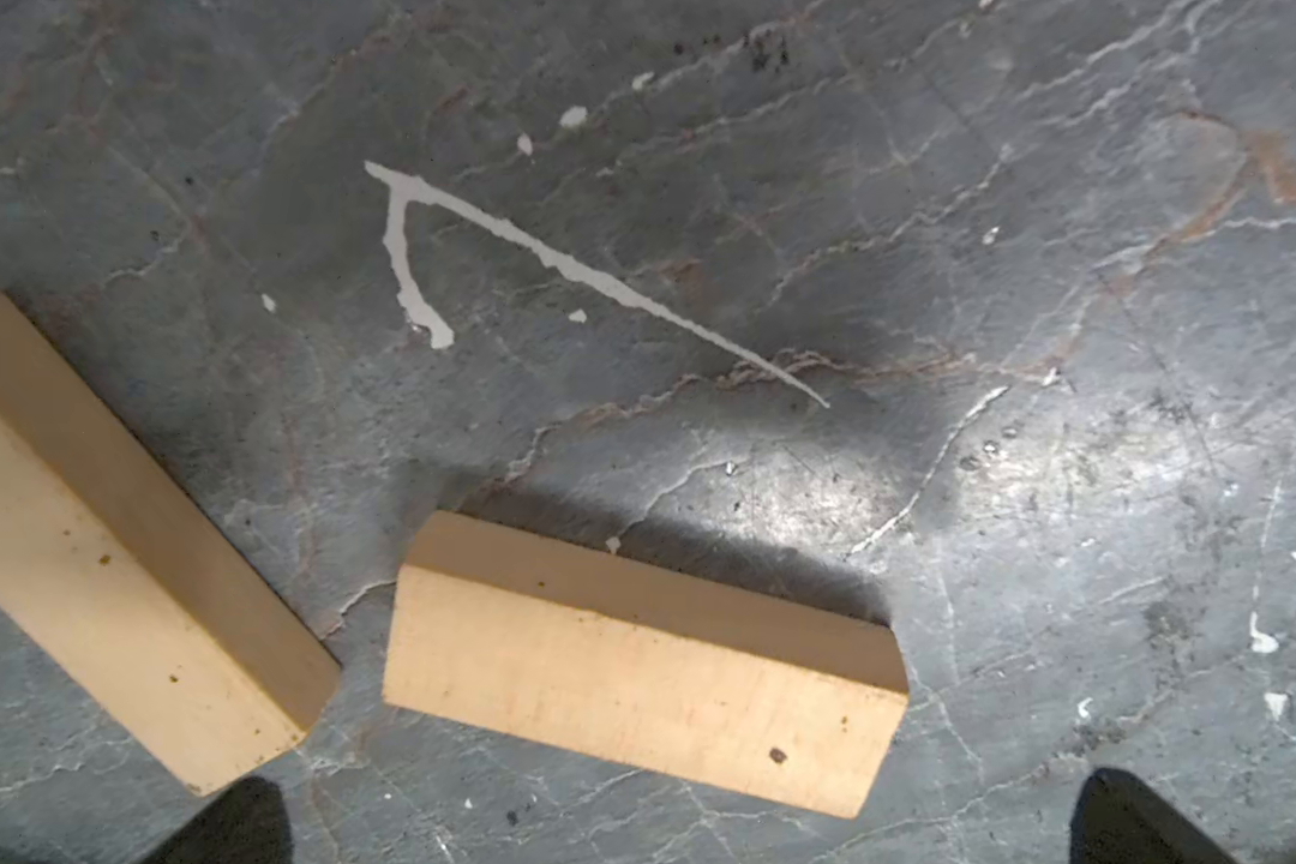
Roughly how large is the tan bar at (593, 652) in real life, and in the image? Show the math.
Real size ≈ 7.5 cm
Endpoints: (393, 601), (895, 731)
Apparent size = sqrt((895 - 393)^2 + (731 - 601)^2) = 519 px
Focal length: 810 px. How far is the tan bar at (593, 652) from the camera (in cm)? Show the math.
Depth = focal length * real size / apparent size = 810 * 7.5 / 519 = 11.7 cm
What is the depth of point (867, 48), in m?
0.100
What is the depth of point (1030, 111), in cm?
10.1
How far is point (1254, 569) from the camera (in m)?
0.123
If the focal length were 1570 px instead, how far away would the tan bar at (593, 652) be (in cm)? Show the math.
Depth = focal length * real size / apparent size = 1570 * 7.5 / 519 = 22.7 cm
